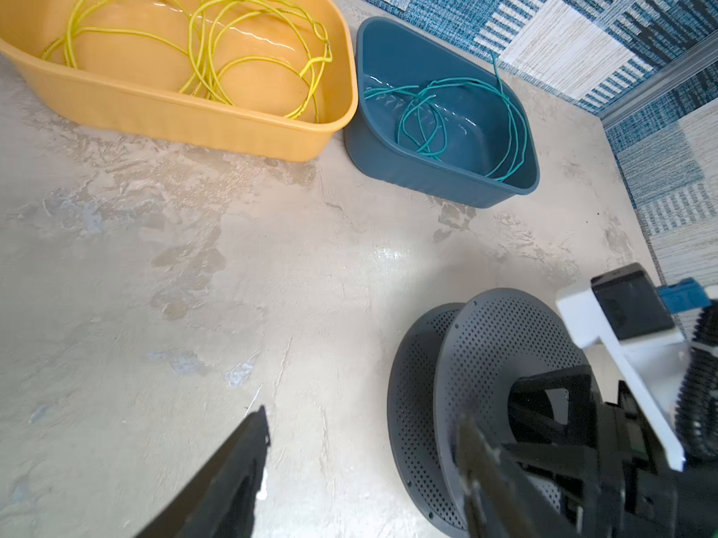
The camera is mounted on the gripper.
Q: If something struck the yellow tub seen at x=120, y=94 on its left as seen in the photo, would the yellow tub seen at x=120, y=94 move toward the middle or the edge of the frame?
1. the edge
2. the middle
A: 2
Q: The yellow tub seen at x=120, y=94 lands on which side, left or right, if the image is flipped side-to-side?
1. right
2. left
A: 1
